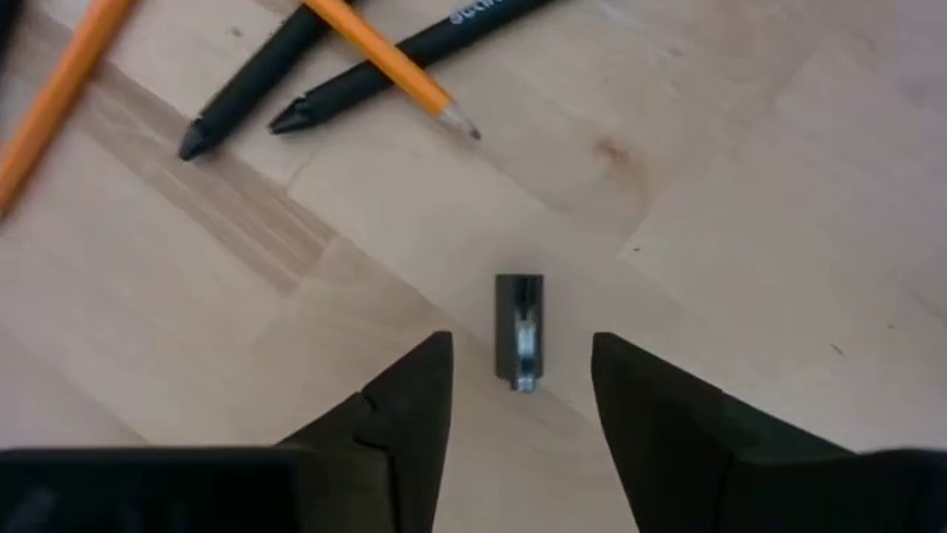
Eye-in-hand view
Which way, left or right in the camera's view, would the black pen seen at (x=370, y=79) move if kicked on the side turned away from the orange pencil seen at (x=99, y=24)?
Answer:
Left.
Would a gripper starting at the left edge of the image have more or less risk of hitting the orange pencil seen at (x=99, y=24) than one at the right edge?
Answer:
More.
